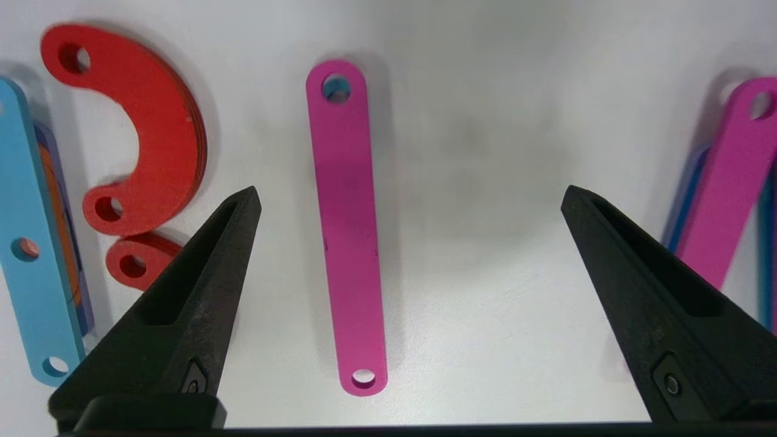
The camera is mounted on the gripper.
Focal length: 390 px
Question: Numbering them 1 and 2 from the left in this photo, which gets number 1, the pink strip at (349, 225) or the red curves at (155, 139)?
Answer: the red curves

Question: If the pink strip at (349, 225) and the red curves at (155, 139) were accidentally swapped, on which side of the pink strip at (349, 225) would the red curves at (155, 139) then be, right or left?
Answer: right

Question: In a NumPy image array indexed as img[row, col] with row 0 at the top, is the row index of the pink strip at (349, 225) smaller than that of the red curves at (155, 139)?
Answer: no

